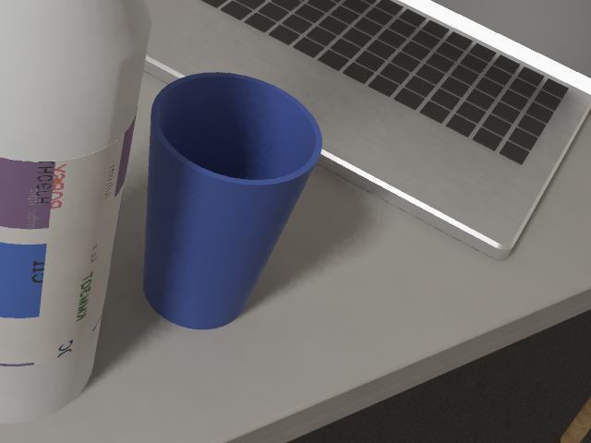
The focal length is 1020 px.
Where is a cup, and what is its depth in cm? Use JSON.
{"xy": [215, 212], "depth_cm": 43.0}
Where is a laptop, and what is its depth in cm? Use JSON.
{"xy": [410, 93], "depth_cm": 66.5}
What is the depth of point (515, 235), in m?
0.587
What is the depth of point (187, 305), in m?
0.481
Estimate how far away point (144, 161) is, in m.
0.574
